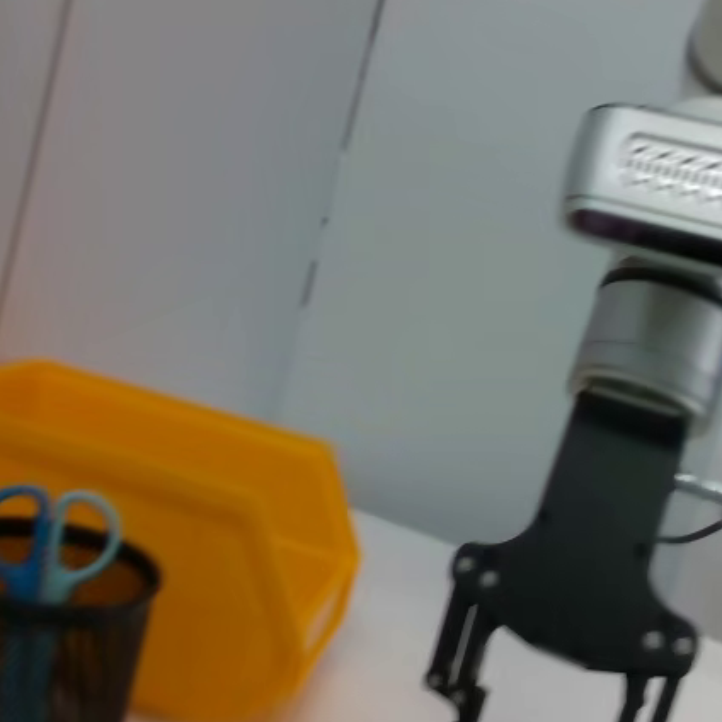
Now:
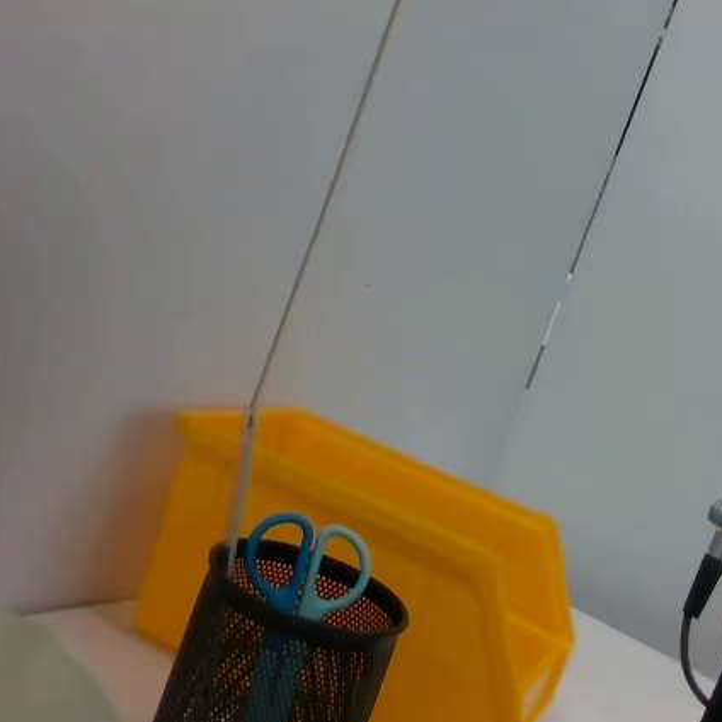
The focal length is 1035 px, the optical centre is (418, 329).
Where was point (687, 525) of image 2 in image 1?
[469, 421]
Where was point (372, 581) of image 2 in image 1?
[124, 542]
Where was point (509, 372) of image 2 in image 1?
[281, 290]
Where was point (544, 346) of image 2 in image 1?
[314, 261]
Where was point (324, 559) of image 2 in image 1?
[66, 528]
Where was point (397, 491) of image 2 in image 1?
[161, 434]
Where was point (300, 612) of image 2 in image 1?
[42, 591]
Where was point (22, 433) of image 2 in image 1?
out of view
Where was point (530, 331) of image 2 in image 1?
[298, 246]
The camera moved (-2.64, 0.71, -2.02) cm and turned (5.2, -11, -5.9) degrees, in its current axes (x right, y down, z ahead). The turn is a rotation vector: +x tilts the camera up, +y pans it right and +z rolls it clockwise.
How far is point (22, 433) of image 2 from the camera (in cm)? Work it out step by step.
In image 1: out of view, so can't triangulate
Depth by eye ≈ 48.5 cm
